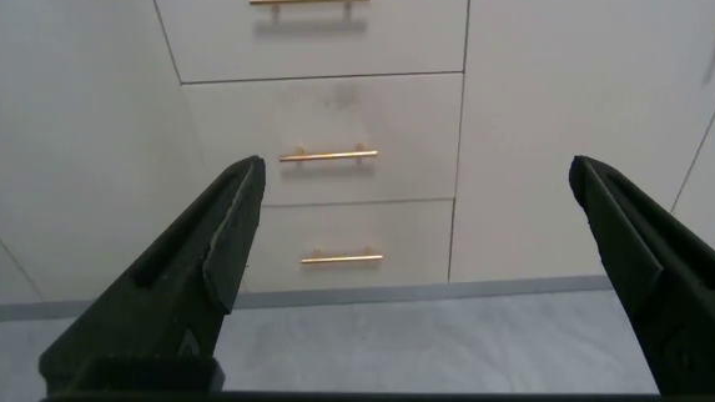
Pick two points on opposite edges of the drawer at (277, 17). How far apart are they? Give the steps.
Actual size ≈ 41.3 cm
Edges: (162, 17), (466, 17)
Apparent size = 466 − 162 = 304 px
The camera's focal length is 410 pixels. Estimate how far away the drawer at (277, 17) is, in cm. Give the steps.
Distance = focal length × actual size ÷ apparent size = 410 × 41.3 ÷ 304 = 55.7 cm
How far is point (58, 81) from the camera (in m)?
0.585
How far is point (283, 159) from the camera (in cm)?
67.3
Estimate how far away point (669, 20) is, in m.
0.579
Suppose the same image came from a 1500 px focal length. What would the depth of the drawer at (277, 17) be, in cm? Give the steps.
Distance = focal length × actual size ÷ apparent size = 1500 × 41.3 ÷ 304 = 203.8 cm
